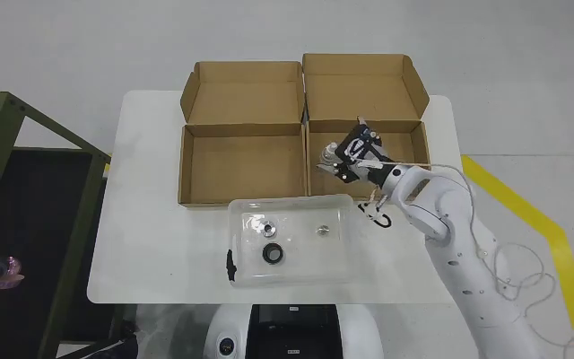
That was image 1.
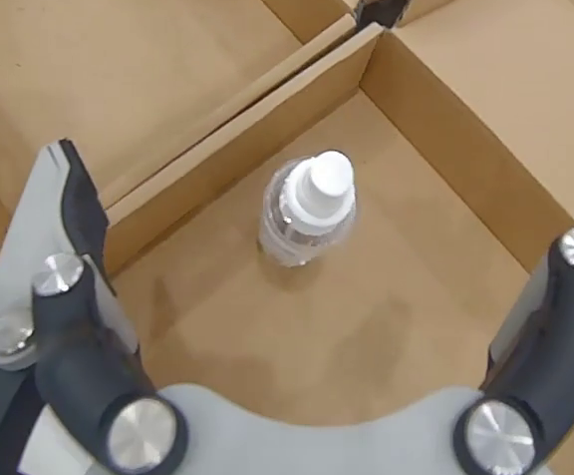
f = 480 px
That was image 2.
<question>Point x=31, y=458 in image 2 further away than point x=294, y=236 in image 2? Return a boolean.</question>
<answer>True</answer>
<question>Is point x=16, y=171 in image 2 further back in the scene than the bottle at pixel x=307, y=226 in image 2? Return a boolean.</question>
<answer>True</answer>
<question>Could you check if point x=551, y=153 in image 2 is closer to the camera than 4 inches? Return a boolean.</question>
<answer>False</answer>
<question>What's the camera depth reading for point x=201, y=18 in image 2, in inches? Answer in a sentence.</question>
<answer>Its depth is about 12.0 inches.</answer>
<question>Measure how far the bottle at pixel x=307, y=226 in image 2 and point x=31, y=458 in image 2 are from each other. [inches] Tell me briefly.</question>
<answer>About 7.6 inches apart.</answer>
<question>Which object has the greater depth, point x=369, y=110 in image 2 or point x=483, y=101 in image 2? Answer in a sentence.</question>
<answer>Point x=369, y=110 in image 2, it's more distant.</answer>
